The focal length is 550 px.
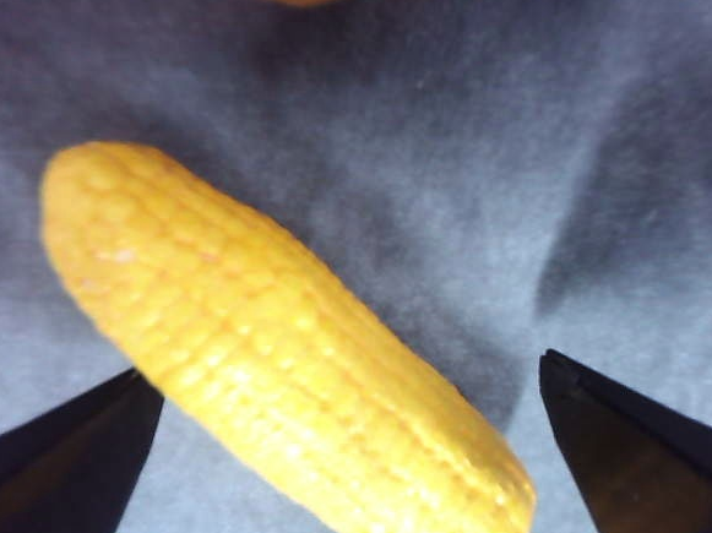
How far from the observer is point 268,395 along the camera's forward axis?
105 millimetres

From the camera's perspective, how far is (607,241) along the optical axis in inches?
5.55

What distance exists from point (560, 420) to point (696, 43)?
0.089 metres

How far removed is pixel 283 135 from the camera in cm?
12.5

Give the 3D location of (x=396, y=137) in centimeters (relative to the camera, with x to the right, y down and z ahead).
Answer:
(0.9, -3.0, 12.7)

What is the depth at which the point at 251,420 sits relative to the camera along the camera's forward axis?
0.107 meters

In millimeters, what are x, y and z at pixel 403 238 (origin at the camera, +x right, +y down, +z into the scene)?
(12, -7, 136)

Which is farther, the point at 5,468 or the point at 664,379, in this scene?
the point at 664,379

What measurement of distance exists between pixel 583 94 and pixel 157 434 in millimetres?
120

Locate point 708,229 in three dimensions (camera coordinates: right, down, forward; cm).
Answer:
(8.9, -0.9, 14.2)

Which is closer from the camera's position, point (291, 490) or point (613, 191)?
point (291, 490)

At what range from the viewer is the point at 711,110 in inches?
5.13

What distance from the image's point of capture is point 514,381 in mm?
154

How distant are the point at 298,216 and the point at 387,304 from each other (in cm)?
3.2

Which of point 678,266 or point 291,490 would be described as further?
point 678,266

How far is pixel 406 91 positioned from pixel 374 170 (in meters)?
0.019

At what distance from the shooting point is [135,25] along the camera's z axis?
11.4cm

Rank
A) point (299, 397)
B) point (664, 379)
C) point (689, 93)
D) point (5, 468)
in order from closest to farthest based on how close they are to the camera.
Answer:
point (5, 468) < point (299, 397) < point (689, 93) < point (664, 379)

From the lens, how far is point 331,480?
11.0 centimetres

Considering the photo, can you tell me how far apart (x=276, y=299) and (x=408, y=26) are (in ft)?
0.212

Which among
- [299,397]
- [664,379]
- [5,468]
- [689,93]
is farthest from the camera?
[664,379]

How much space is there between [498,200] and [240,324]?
0.069m

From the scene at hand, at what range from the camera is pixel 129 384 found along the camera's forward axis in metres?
0.112
